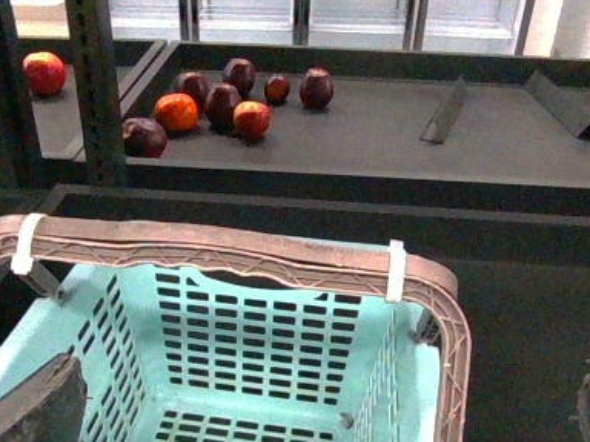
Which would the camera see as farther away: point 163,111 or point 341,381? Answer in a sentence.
Ranking point 163,111 and point 341,381 by depth, the farther comes out as point 163,111.

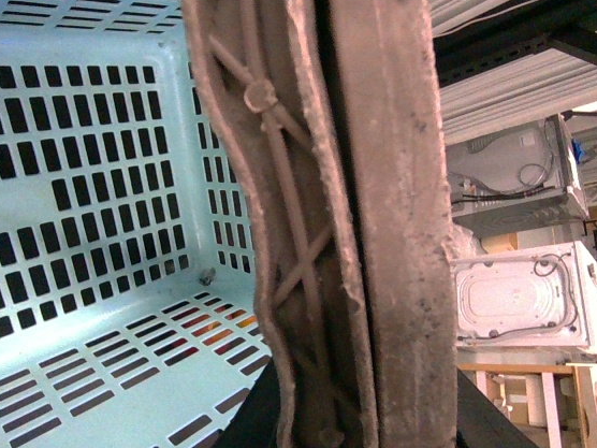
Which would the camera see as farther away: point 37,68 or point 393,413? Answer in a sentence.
Ranking point 37,68 and point 393,413 by depth, the farther comes out as point 37,68.

